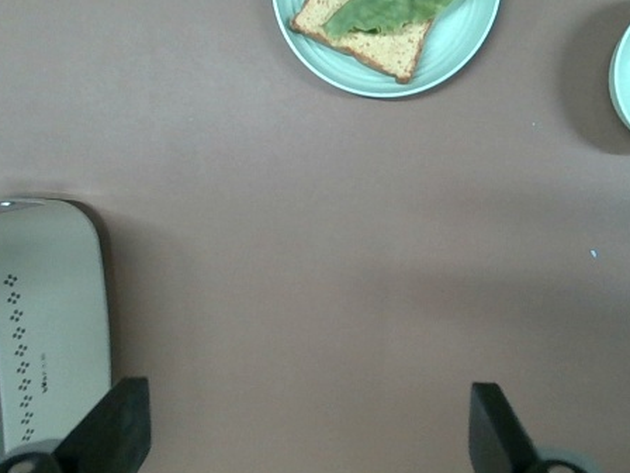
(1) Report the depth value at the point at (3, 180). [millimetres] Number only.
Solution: 549
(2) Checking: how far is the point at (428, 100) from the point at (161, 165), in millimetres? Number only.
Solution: 260
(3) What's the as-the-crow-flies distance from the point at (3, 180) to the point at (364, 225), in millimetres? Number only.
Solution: 359
